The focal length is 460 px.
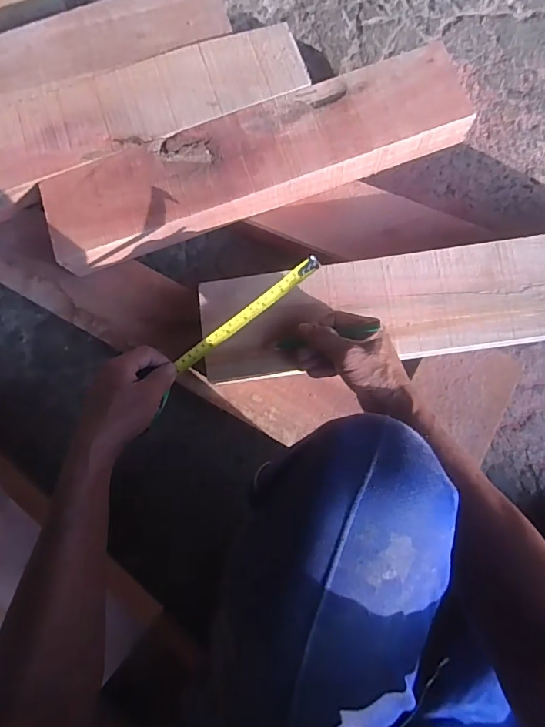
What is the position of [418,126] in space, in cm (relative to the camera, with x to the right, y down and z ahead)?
(18.5, -30.0, 57.3)

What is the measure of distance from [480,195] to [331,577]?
2.016ft

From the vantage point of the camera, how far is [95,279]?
2.112 ft

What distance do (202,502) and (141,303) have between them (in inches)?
11.33

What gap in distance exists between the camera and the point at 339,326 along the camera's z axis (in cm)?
49.5

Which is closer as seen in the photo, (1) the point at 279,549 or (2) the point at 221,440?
(1) the point at 279,549

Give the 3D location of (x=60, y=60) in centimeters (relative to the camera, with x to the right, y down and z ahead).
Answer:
(-29.8, -42.5, 62.8)

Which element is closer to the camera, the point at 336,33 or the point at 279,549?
the point at 279,549

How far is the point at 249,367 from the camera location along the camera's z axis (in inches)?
21.44

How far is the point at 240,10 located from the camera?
75.8 cm

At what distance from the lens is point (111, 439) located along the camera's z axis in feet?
1.432

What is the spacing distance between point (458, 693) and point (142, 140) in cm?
70.7

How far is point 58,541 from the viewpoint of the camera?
40.0 centimetres

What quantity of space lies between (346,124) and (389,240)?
160 millimetres

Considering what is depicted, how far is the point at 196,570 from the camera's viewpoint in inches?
24.33

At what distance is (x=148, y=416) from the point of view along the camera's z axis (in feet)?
1.538

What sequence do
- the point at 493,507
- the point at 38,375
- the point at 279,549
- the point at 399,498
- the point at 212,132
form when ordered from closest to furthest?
the point at 399,498
the point at 279,549
the point at 493,507
the point at 212,132
the point at 38,375

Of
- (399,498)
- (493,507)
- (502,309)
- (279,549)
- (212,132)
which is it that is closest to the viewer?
(399,498)

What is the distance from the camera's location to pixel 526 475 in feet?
2.065

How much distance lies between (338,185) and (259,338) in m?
0.259

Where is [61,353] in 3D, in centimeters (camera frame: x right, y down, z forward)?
(-32.1, -1.6, 69.5)

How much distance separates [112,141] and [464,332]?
514 mm

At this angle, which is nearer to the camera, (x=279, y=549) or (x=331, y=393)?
(x=279, y=549)
